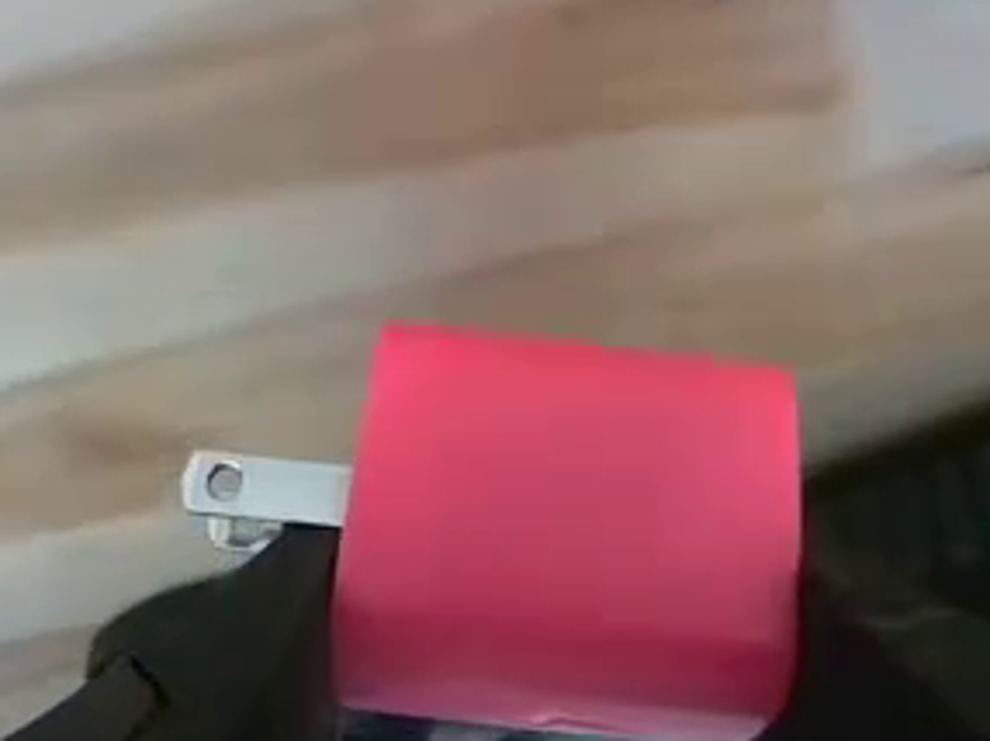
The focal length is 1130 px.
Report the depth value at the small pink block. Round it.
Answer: approx. 0.10 m
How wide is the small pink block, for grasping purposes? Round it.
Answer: approx. 0.04 m
